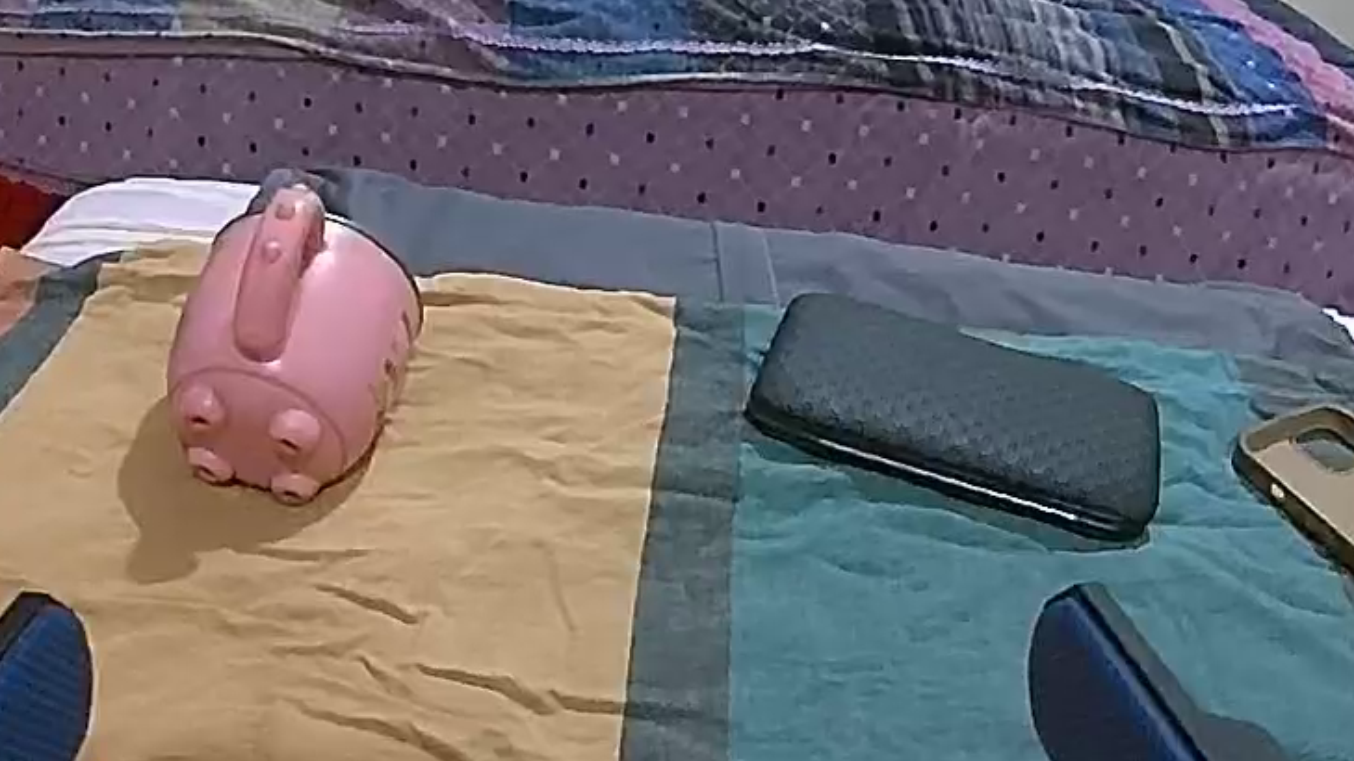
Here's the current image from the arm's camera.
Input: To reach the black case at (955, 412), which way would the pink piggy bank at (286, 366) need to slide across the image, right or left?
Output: Right
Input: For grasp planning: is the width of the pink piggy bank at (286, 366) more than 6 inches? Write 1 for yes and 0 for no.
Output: 0
